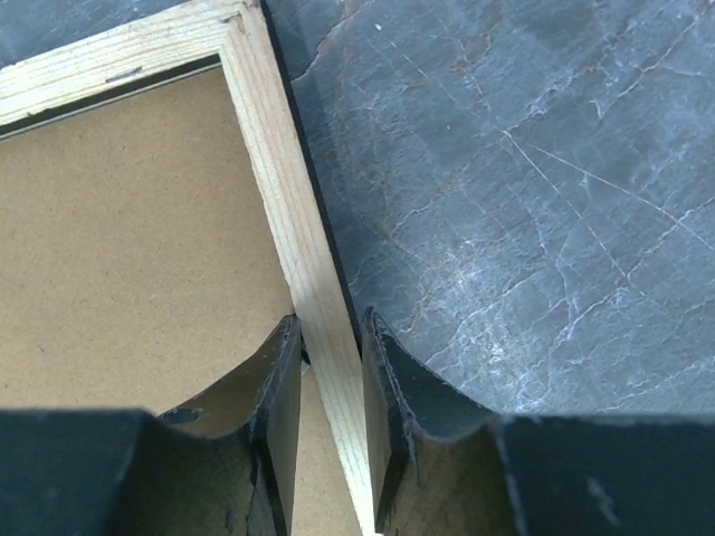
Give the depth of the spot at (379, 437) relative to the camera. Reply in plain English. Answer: The spot at (379, 437) appears at a camera distance of 92 millimetres.
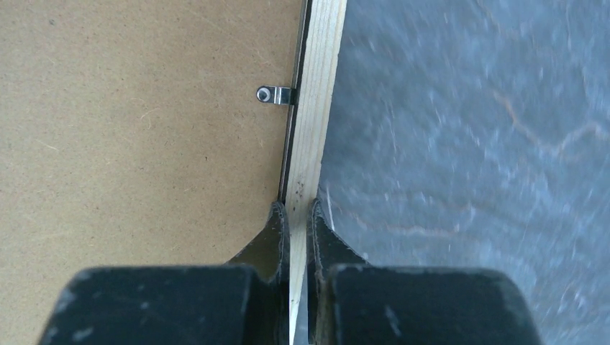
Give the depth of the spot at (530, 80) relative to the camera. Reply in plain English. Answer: The spot at (530, 80) appears at a camera distance of 194 millimetres.
